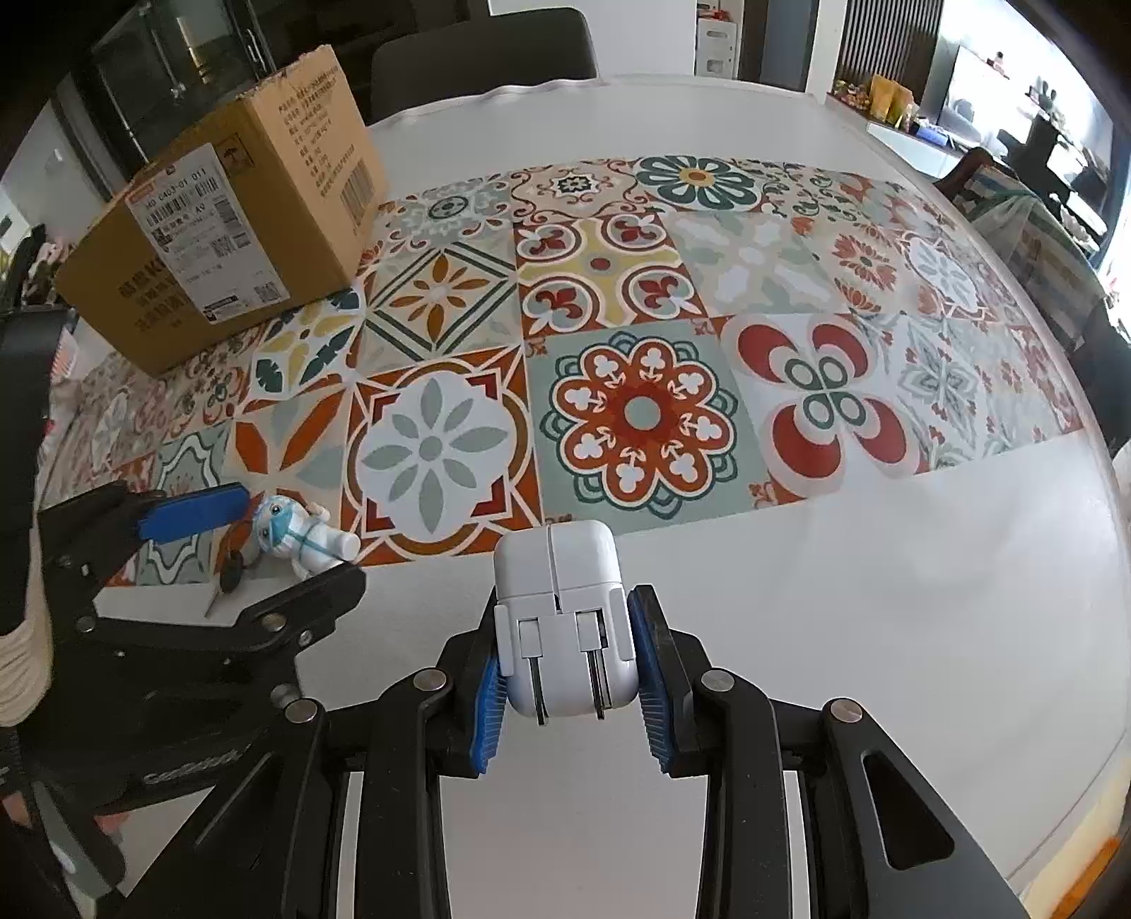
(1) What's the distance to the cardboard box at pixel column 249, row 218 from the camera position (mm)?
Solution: 157
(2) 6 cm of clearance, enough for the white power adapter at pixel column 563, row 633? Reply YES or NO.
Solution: YES
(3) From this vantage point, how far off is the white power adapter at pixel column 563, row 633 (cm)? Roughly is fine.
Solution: 9
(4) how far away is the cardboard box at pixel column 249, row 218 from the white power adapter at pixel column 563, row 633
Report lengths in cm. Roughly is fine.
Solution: 26
